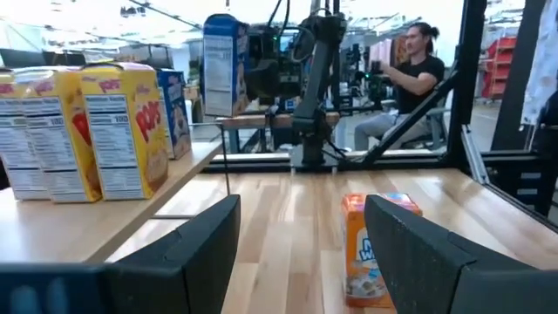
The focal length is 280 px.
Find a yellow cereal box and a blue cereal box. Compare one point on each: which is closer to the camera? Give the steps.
Yellow cereal box: at (53, 107), depth ≈ 24.0 cm
Blue cereal box: at (225, 30), depth ≈ 34.9 cm
Comparison: 24.0 < 34.9
Answer: yellow cereal box
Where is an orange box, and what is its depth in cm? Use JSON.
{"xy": [367, 295], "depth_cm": 31.3}
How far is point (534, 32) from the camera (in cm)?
280.1
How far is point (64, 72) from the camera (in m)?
0.241
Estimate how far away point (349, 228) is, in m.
0.291
